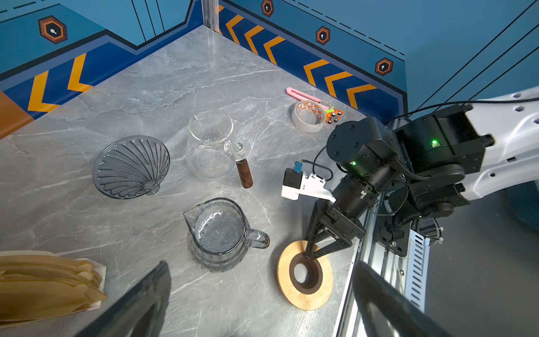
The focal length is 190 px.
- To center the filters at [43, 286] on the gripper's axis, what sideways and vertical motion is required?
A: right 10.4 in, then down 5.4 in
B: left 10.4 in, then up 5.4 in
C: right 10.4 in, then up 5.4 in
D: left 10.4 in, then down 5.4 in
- D
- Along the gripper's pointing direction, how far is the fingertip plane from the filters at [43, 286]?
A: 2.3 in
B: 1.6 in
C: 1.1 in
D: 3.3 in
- D
